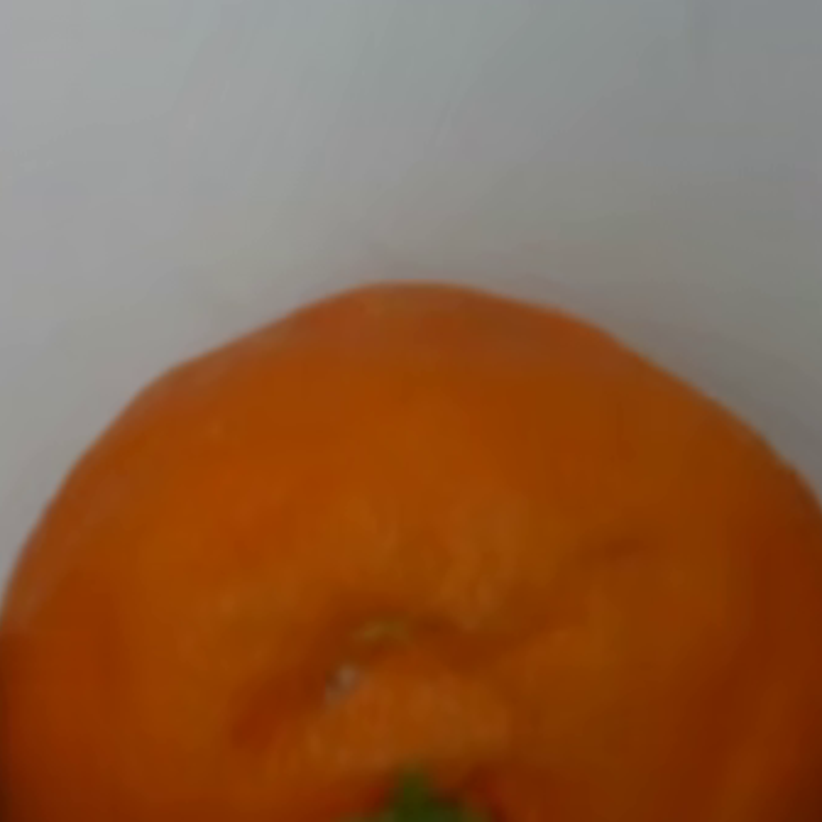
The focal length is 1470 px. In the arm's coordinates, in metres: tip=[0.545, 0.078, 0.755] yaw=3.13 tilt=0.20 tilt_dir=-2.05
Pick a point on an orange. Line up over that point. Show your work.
Orange: pixel (436, 576)
Spot straight below the gripper: (536, 667)
Gap right in the picture ≈ -0.009 m
Gap up in the picture ≈ 0.017 m
Picture right, in the arm's axes = (cos(yaw), sin(yaw)) = (cos(3.13), sin(3.13)) = (-1.000, 0.012)
Picture up, in the arm's axes = (-sin(yaw), cos(yaw)) = (-0.012, -1.000)
Move = gap right × picture right + gap up × picture up = -0.009 × (-1.000, 0.012) + 0.017 × (-0.012, -1.000) = (0.009, -0.017) m
New position = tip + move = (0.545, 0.078) + (0.009, -0.017) = (0.554, 0.061) m
Distance to move = √(0.009² + (-0.017)²) = 0.019 m
Lined up already (within 0.02 m)? 0.019 < 0.02, so yes
